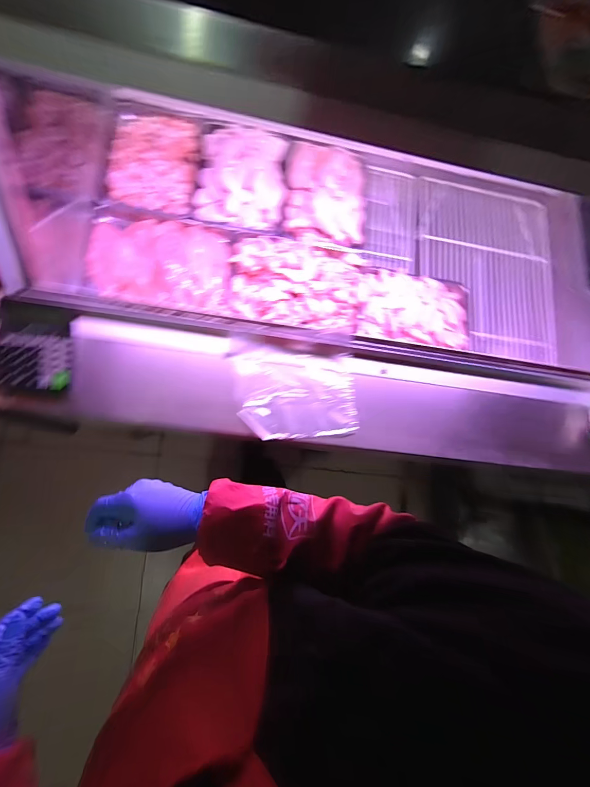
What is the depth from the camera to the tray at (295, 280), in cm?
91.9
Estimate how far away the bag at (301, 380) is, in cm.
65.6
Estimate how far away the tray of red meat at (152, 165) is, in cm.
96.4
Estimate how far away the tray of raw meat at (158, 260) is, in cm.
89.3
